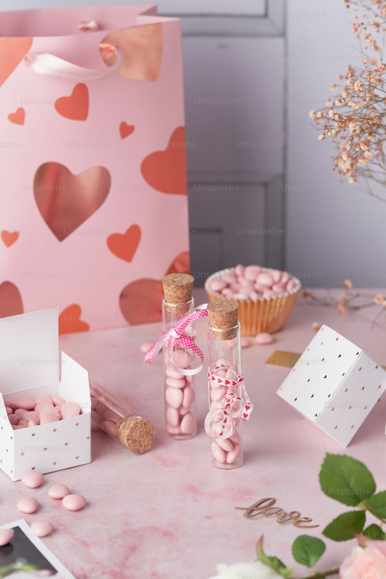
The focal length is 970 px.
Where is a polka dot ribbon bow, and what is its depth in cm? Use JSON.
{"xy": [180, 339], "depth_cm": 65.7}
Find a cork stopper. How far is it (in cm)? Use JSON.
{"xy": [135, 434], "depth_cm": 65.5}
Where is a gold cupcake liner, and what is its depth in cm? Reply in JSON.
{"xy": [260, 308], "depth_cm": 81.3}
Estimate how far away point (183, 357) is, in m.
0.67
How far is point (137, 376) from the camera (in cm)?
75.8
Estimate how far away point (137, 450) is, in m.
0.66
